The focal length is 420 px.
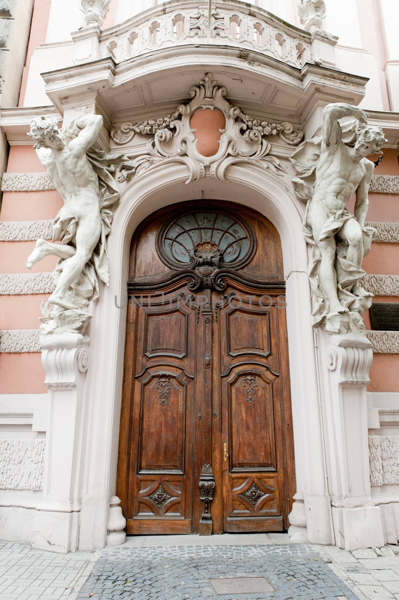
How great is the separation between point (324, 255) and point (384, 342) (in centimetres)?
124

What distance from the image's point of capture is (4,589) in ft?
9.64

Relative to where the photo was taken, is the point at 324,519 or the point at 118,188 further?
the point at 118,188

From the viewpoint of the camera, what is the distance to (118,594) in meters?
2.89

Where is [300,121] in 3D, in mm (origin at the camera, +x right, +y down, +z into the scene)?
(1197, -2109, 4980)

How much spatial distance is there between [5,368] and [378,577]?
392cm

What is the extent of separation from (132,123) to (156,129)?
308 mm

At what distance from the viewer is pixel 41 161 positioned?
431 centimetres

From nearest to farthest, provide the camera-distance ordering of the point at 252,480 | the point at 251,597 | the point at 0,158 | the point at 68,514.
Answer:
the point at 251,597
the point at 68,514
the point at 252,480
the point at 0,158

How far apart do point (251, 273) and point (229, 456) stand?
2.05 m

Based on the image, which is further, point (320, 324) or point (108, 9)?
point (108, 9)

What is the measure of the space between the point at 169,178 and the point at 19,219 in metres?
1.86

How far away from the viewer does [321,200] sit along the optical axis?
438 cm

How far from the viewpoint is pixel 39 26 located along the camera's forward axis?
19.7ft

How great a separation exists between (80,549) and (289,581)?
1801 millimetres

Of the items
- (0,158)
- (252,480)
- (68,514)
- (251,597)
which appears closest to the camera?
(251,597)

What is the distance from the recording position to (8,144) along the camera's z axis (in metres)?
5.38

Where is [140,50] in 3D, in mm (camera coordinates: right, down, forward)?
(-666, -2794, 4730)

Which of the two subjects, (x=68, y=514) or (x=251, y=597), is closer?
(x=251, y=597)

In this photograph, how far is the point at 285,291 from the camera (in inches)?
193

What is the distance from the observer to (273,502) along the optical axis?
429cm

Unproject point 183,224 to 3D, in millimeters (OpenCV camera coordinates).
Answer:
(-201, -932, 5203)

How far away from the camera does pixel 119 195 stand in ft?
15.3
